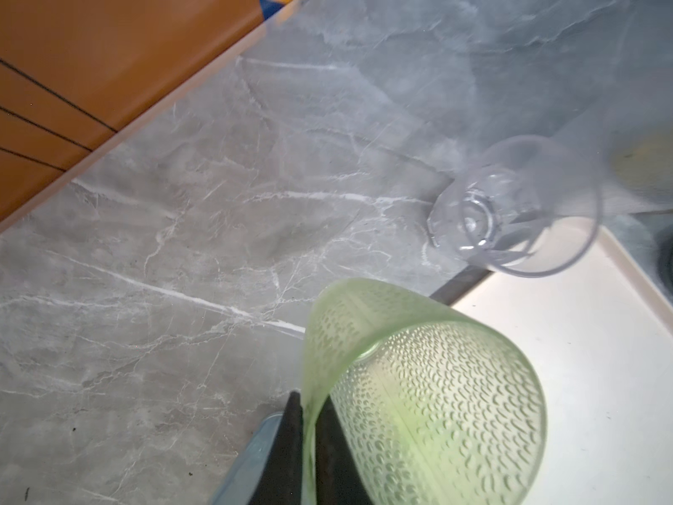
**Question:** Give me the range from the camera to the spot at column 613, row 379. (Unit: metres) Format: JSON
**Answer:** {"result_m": 0.273}

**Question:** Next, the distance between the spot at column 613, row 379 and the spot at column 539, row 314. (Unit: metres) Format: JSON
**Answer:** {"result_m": 0.078}

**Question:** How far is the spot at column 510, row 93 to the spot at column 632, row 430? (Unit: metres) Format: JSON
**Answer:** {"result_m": 0.296}

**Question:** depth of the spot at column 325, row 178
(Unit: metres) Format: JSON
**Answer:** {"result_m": 0.276}

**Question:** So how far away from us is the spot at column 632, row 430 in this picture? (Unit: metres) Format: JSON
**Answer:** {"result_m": 0.272}

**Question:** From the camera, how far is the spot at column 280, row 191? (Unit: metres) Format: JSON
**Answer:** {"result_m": 0.275}

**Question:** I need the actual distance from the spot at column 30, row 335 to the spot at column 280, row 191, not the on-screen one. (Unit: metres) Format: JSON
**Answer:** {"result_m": 0.296}

